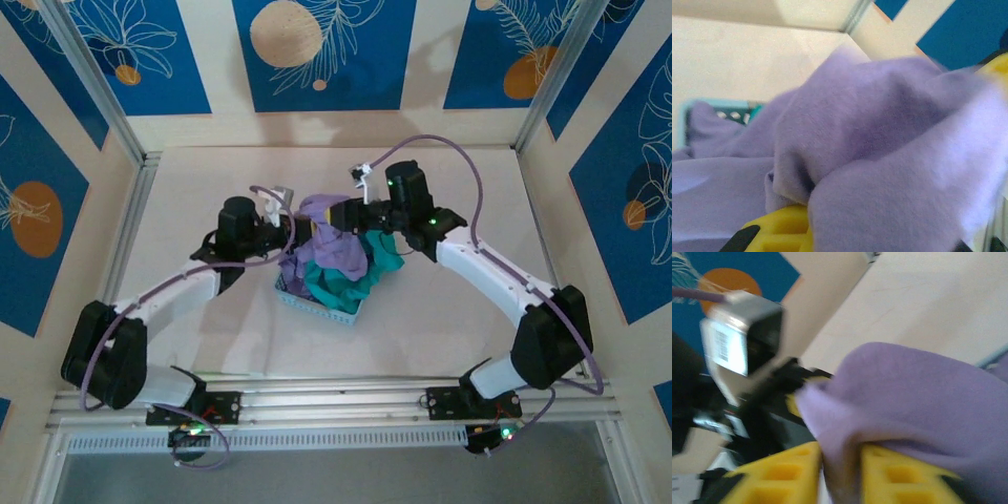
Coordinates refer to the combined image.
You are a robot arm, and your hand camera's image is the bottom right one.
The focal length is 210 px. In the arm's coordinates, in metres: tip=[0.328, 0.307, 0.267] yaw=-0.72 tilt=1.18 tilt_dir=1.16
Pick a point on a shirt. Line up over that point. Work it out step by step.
Shirt: pixel (918, 394)
Where the gripper would land: (959, 497)
Offset right in the image ≈ 0.034 m (as if seen from straight overhead; perspective puts the point's pixel left of the landing spot)
Offset up in the image ≈ 0.029 m
Image right, in the arm's axes = (cos(yaw), sin(yaw)) = (cos(-0.72), sin(-0.72)) = (0.752, -0.659)
Image up, in the arm's axes = (-sin(yaw), cos(yaw)) = (0.659, 0.752)
Move = offset right × image right + offset up × image up = 0.034 × (0.752, -0.659) + 0.029 × (0.659, 0.752) = (0.045, -0.001) m
Target = tip + move = (0.328, 0.307) + (0.045, -0.001) = (0.373, 0.306) m
Distance to move = √(0.045² + (-0.001)²) = 0.045 m
Lined up to begin with (within 0.02 m)? 0.045 ≥ 0.02, so no
